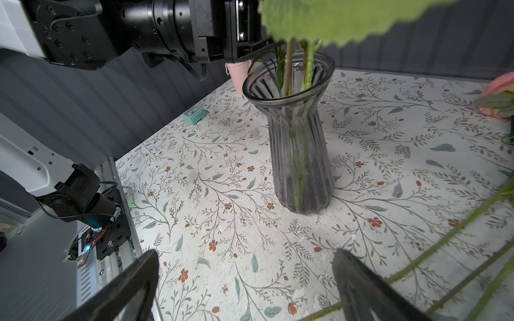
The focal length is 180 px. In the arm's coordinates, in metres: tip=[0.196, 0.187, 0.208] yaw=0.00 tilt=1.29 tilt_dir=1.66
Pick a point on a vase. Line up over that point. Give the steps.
Vase: pixel (300, 164)
Where the gripper would land: (295, 319)
Offset right in the image ≈ 0.045 m
Offset up in the image ≈ 0.138 m
Image right, in the arm's axes = (cos(yaw), sin(yaw)) = (cos(0.00), sin(0.00)) = (1.000, 0.000)
Image up, in the arm's axes = (-sin(yaw), cos(yaw)) = (0.000, 1.000)
Move = offset right · image right + offset up · image up = 0.045 · (1.000, 0.000) + 0.138 · (0.000, 1.000) = (0.045, 0.138) m
Goal = tip + move = (0.196, 0.187) + (0.045, 0.138) = (0.241, 0.325) m
Length of the move = √(0.045² + 0.138²) = 0.145 m
Already lined up (within 0.02 m)? 0.145 ≥ 0.02, so no
